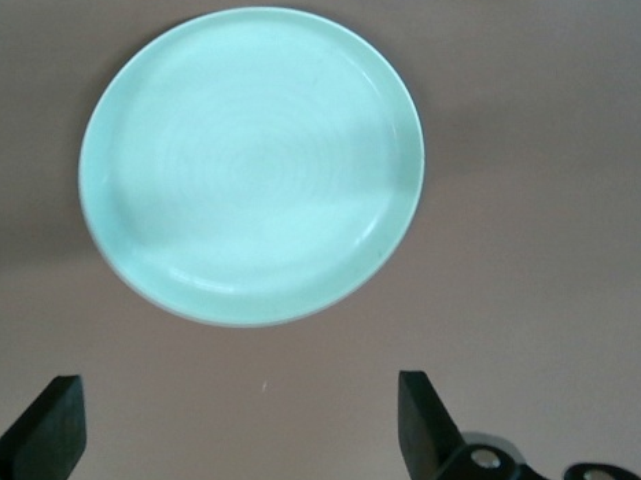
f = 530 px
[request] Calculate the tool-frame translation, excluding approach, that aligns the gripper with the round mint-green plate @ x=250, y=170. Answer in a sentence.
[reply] In the gripper's own frame, pointing the fingers straight at the round mint-green plate @ x=250, y=170 calls for a shift of 0.005 m to the left and 0.057 m up.
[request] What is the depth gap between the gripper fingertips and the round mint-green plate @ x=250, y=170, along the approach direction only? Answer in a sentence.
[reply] In the pointing direction, the distance still to close between the jaws and the round mint-green plate @ x=250, y=170 is 0.141 m.
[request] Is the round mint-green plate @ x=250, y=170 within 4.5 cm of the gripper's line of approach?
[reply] No.
